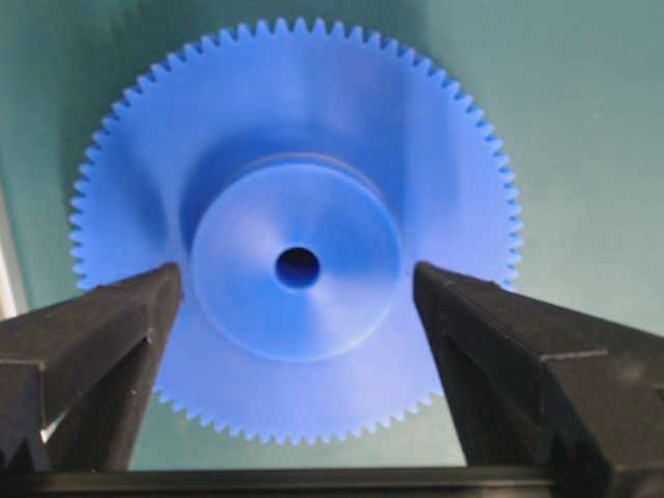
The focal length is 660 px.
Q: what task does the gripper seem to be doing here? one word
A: Grasping
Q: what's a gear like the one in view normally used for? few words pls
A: Transmitting rotation between shafts
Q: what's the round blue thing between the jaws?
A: It's a blue plastic gear with a raised hub and a center hole.
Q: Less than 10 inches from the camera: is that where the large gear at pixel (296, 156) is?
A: Yes
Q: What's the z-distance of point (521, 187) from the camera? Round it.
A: Point (521, 187) sits about 8 inches away.
